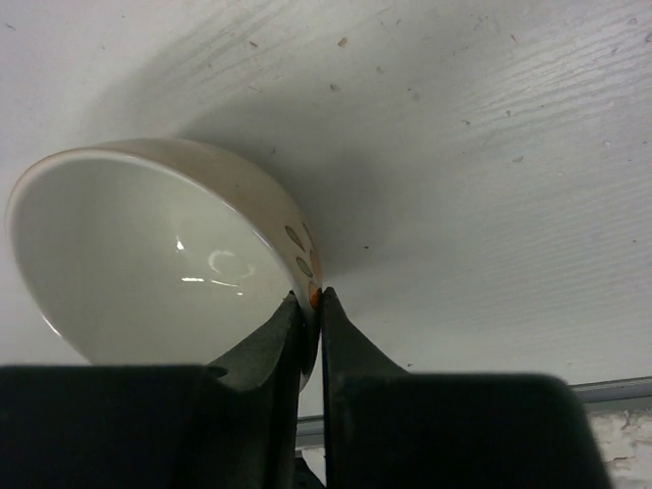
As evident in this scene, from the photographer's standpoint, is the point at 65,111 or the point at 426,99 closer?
the point at 426,99

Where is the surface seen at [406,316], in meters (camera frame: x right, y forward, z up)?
(0.037, 0.195, -0.034)

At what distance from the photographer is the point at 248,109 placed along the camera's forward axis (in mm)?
158

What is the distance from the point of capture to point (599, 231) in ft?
0.50

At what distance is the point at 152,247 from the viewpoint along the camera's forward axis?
0.17 m

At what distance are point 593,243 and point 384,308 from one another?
93 millimetres

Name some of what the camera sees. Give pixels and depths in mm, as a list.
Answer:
- spotted bowl (144, 256): 169 mm

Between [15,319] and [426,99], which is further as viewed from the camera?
[15,319]

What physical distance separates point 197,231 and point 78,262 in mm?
46

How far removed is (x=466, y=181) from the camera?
0.15 metres

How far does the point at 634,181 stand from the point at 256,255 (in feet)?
0.48

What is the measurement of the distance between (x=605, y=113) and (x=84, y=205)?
0.604ft

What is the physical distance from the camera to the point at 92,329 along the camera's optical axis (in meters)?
0.16

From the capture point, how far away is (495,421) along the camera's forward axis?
3.1cm

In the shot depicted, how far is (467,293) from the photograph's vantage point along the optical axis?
0.18 m

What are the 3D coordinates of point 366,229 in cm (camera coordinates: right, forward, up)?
(1.5, 17.5, 0.8)

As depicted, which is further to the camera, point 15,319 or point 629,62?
point 15,319

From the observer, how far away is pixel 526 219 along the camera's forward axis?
0.16m
